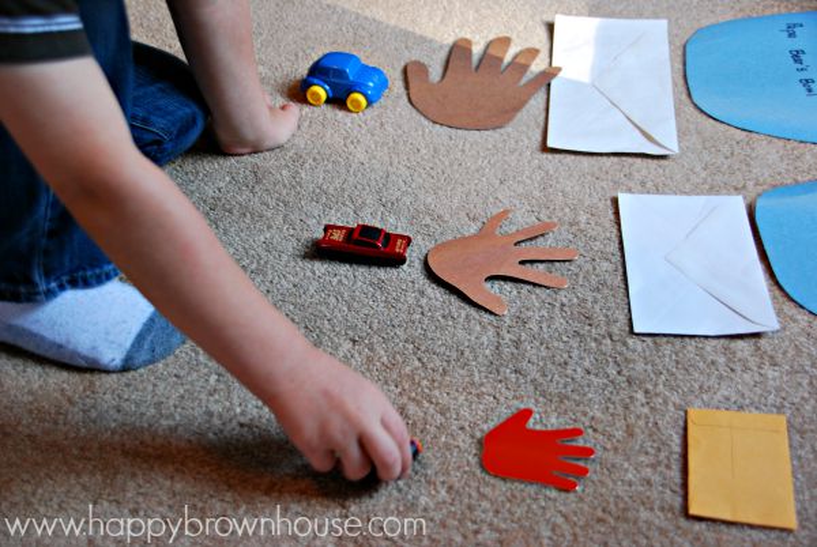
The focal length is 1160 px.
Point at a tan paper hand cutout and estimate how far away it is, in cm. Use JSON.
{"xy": [477, 86], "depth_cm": 101.0}
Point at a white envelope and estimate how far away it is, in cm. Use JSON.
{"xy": [693, 266], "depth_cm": 86.1}
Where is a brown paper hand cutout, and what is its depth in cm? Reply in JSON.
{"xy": [496, 260], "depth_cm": 86.5}
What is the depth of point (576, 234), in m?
0.89
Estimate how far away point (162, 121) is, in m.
0.90
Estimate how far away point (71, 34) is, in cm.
64.4
